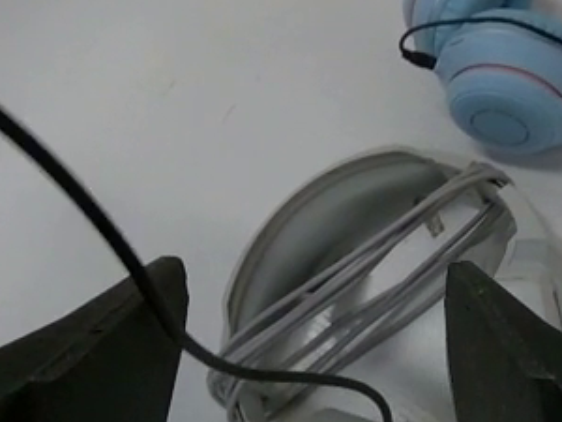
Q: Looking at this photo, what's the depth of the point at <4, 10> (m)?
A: 0.697 meters
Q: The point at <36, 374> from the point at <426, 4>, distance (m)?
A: 0.367 meters
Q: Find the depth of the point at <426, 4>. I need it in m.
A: 0.412 meters
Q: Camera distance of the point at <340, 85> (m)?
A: 0.502 meters
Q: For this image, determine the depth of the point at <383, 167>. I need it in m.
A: 0.413 meters
